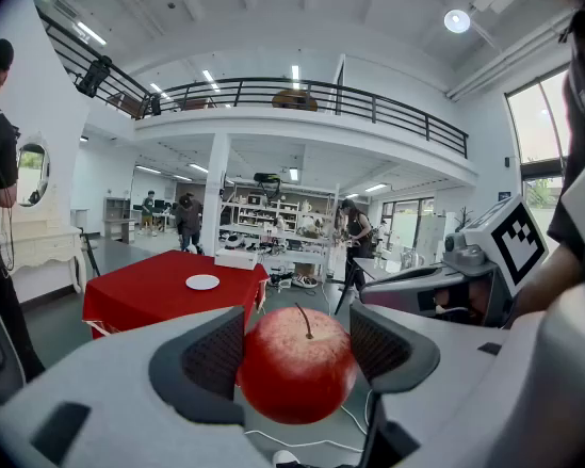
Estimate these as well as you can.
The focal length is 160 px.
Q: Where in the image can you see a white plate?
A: (202, 281)
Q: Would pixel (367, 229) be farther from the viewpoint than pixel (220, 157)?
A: nope
